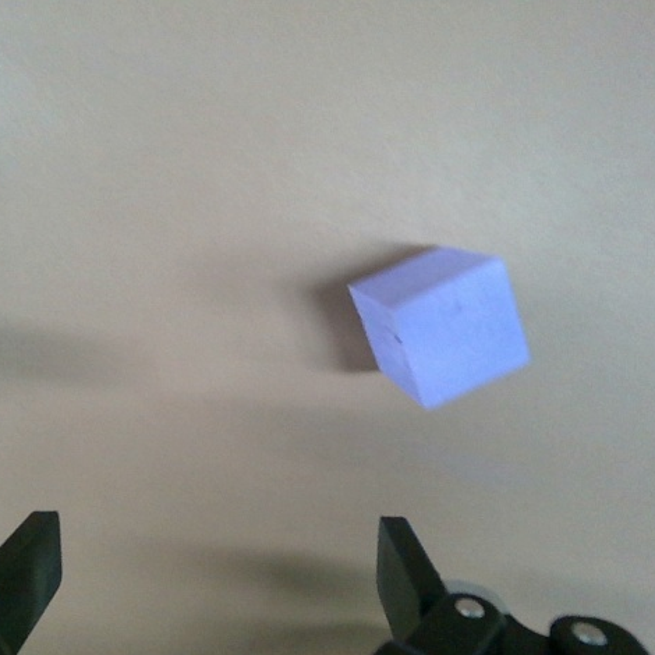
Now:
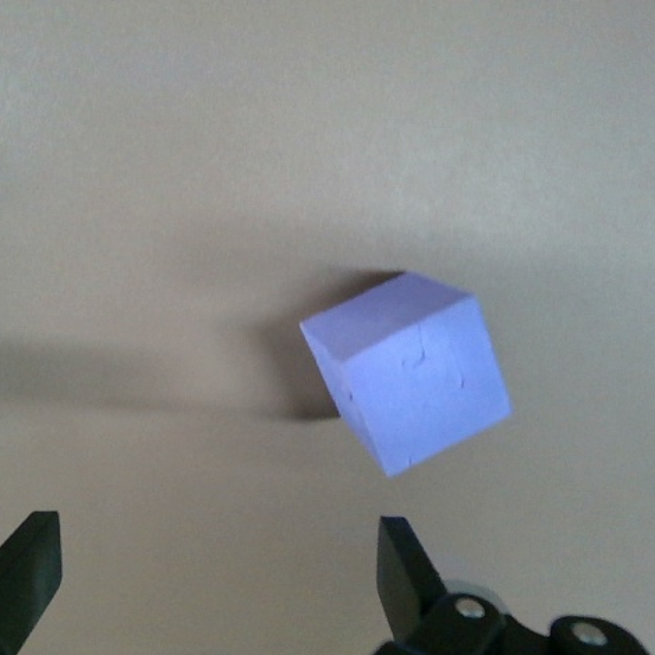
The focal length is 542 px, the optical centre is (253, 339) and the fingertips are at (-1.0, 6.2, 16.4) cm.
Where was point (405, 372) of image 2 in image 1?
[444, 320]
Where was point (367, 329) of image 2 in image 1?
[411, 284]
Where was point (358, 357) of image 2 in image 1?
[405, 305]
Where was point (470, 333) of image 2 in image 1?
[497, 291]
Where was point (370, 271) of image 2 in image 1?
[408, 244]
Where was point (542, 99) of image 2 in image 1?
[556, 103]
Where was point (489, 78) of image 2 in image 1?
[512, 84]
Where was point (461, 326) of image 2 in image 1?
[490, 284]
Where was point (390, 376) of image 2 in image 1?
[432, 323]
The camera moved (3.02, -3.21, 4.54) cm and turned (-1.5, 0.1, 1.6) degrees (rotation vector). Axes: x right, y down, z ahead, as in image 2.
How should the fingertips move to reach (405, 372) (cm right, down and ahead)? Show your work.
In image 1: (444, 320)
Lens distortion: small
Corrected for the turn = (444, 320) rotated by (1.5, -0.1, -1.6) degrees = (442, 300)
Shift in y = 300 - 372 = -72 px
Pixels from centre = 300 - 339 = -39 px
Depth = (focal length * move down - pixels from centre * move ahead) / shift = (542 * (-3.21) - (-39) * 4.54) / (-72) = (-1739.82 - (-177.06)) / (-72) = -1562.76 / (-72) = 21.7 cm
Right of the camera = (x - centre x) * depth / focal length = (405 - 253) * 21.7 / 542 = 6.1 cm
Down from the camera = (y - centre y) * depth / focal length = (372 - 339) * 21.7 / 542 = 1.3 cm
Offset = (right, down, depth) - fingertips = (6.1, 1.3, 21.7) - (-1.0, 6.2, 16.4) = (7.1, -4.9, 5.3) cm
Is that point where the fingertips would close? no
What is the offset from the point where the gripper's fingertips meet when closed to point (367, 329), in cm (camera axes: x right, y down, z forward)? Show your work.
In image 1: (411, 284)
Lens distortion: small
Corrected for the turn = (411, 284) rotated by (1.5, -0.1, -1.6) degrees = (409, 265)
Shift in y = 265 - 329 = -64 px
Pixels from centre = 265 - 339 = -74 px
Depth = (focal length * move down - pixels from centre * move ahead) / shift = (542 * (-3.21) - (-74) * 4.54) / (-64) = (-1739.82 - (-335.96)) / (-64) = -1403.86 / (-64) = 21.9 cm
Right of the camera = (x - centre x) * depth / focal length = (367 - 253) * 21.9 / 542 = 4.6 cm
Down from the camera = (y - centre y) * depth / focal length = (329 - 339) * 21.9 / 542 = -0.4 cm
Offset = (right, down, depth) - fingertips = (4.6, -0.4, 21.9) - (-1.0, 6.2, 16.4) = (5.6, -6.6, 5.5) cm
Is that point where the fingertips would close? no
